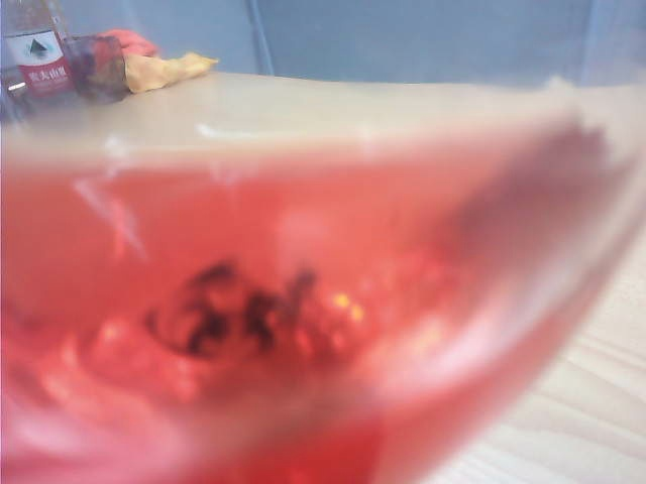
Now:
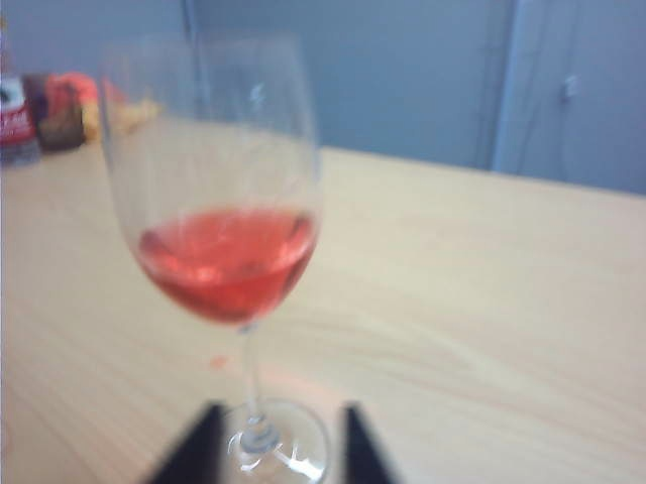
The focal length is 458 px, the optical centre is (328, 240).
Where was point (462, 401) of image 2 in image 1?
out of view
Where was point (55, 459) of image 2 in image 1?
out of view
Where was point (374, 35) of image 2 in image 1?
out of view
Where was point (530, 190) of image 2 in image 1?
out of view
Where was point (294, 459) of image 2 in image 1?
out of view
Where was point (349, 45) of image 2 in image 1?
out of view
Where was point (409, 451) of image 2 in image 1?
out of view
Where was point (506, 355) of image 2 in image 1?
out of view
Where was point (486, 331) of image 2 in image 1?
out of view
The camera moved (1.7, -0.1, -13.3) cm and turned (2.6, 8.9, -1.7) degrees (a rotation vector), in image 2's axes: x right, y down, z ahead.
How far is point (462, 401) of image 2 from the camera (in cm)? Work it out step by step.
Match in image 1: out of view, so can't triangulate
Depth by eye: about 28.6 cm
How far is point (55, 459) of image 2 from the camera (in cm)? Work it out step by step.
Match in image 1: out of view, so can't triangulate
Depth by eye: about 25.4 cm
